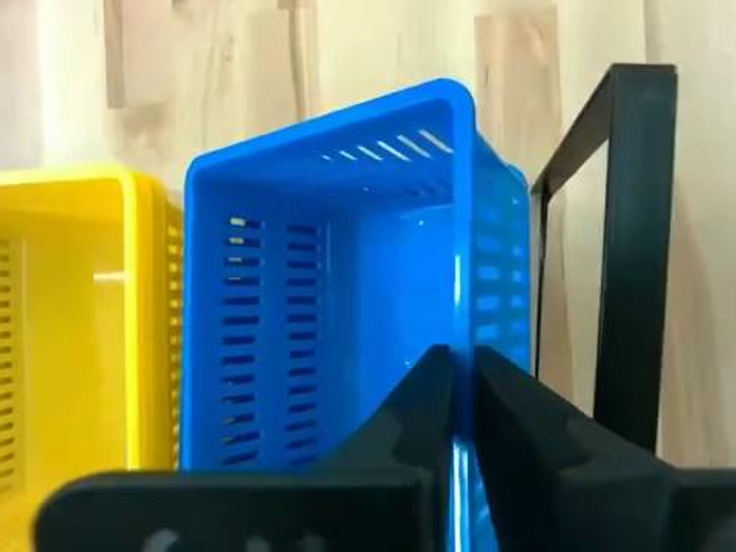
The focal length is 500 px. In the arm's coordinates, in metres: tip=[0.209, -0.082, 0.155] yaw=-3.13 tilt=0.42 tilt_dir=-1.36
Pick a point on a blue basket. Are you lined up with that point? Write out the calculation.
Blue basket: at (356, 223)
Going straight down, the gripper lands at: (463, 331)
Gap right in the image ≈ -0.047 m
Gap up in the image ≈ 0.052 m
Image right, in the arm's axes = (cos(yaw), sin(yaw)) = (cos(-3.13), sin(-3.13)) = (-1.000, -0.012)
Image up, in the arm's axes = (-sin(yaw), cos(yaw)) = (0.012, -1.000)
Move = gap right * image right + gap up * image up = -0.047 * (-1.000, -0.012) + 0.052 * (0.012, -1.000) = (0.048, -0.051) m
Target = tip + move = (0.209, -0.082) + (0.048, -0.051) = (0.257, -0.133) m
Length of the move = sqrt(0.048^2 + (-0.051)^2) = 0.070 m
Lined up (within 0.02 m)? 0.070 >= 0.02, so no
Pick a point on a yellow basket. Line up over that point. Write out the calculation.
Yellow basket: at (52, 243)
Going straight down, the gripper lands at: (463, 331)
Gap right in the image ≈ -0.231 m
Gap up in the image ≈ 0.051 m
Image right, in the arm's axes = (cos(yaw), sin(yaw)) = (cos(-3.13), sin(-3.13)) = (-1.000, -0.012)
Image up, in the arm's axes = (-sin(yaw), cos(yaw)) = (0.012, -1.000)
Move = gap right * image right + gap up * image up = -0.231 * (-1.000, -0.012) + 0.051 * (0.012, -1.000) = (0.232, -0.048) m
Target = tip + move = (0.209, -0.082) + (0.232, -0.048) = (0.441, -0.130) m
Length of the move = sqrt(0.232^2 + (-0.048)^2) = 0.237 m
Lined up before the move (within 0.02 m)? 0.237 >= 0.02, so no
